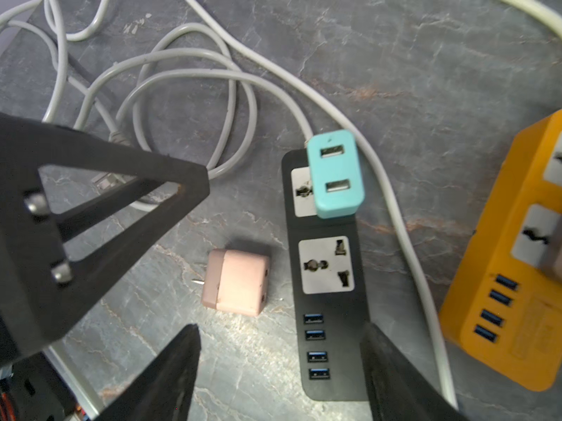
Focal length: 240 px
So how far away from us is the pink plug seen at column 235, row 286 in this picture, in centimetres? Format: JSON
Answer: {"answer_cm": 17.8}
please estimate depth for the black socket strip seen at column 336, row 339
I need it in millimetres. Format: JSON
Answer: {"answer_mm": 158}
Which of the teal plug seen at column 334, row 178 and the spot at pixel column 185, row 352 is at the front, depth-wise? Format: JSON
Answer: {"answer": "spot at pixel column 185, row 352"}
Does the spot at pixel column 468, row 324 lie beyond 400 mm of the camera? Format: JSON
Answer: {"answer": false}
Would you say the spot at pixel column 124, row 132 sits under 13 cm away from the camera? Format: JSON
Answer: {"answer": false}
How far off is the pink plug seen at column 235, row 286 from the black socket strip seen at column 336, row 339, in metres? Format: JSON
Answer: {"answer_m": 0.077}
